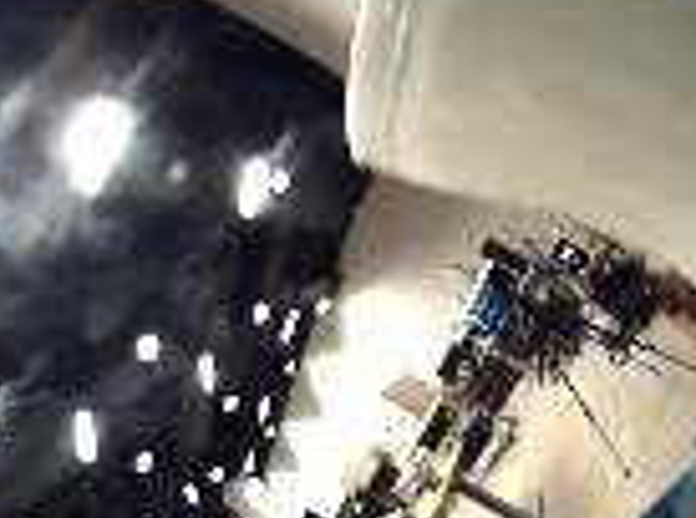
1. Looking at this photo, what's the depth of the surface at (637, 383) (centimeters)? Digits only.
180.8
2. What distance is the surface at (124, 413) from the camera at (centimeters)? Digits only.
404.3
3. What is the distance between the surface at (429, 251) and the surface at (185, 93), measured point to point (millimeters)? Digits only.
4433
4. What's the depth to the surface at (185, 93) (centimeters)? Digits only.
362.7
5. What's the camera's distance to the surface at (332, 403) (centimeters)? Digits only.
675.3
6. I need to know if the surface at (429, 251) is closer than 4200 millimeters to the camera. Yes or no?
no
